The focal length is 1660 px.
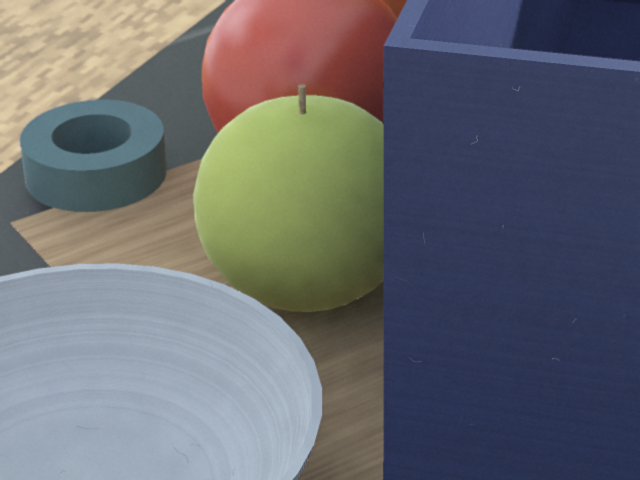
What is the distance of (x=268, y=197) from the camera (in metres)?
0.545

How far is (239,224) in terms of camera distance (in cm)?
55.1

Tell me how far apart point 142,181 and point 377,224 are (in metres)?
0.133

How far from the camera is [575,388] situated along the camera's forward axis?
426mm

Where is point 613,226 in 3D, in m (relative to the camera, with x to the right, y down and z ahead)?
(0.070, -0.003, 0.397)

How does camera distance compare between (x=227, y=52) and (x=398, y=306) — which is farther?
(x=227, y=52)

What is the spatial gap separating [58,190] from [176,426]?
0.150 meters

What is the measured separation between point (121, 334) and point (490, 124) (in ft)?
0.652

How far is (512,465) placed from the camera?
44.5 cm

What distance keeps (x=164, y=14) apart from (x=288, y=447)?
2.557 metres

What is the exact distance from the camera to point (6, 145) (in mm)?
2605

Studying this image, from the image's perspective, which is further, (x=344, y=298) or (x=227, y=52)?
(x=227, y=52)

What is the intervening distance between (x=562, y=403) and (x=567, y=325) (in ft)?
0.082

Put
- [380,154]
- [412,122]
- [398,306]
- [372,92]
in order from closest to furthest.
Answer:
[412,122]
[398,306]
[380,154]
[372,92]

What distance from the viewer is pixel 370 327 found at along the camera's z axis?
0.581 meters

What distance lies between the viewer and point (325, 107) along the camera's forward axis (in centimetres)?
56.7

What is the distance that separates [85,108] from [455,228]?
0.995 ft

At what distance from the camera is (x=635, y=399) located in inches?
16.65

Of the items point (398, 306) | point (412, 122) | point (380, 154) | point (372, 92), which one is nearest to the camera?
point (412, 122)

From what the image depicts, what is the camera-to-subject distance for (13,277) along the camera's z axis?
544mm

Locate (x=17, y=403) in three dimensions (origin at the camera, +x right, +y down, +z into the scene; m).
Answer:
(-0.098, 0.053, 0.537)

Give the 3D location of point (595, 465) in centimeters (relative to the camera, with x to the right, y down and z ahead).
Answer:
(7.3, 6.0, 43.8)

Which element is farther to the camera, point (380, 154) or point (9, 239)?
point (9, 239)
